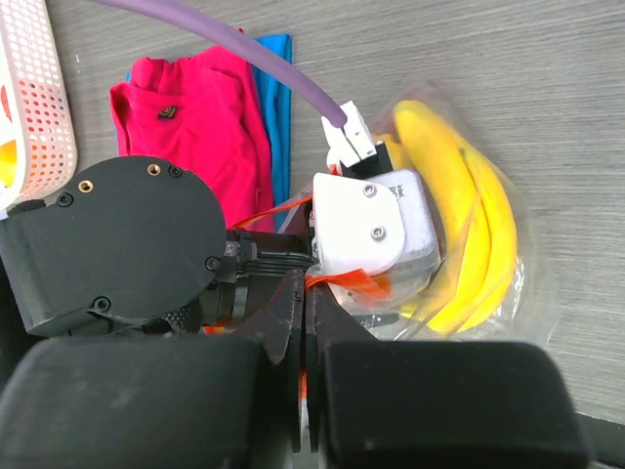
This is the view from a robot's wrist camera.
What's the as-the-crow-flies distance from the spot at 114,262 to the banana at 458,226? ~20.2cm
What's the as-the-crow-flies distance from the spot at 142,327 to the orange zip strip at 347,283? ~7.7cm
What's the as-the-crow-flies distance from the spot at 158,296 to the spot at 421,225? ~10.1cm
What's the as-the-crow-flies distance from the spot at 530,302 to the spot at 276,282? ~21.8cm
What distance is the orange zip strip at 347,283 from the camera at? ~15.2cm
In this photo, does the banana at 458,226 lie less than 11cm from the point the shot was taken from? no
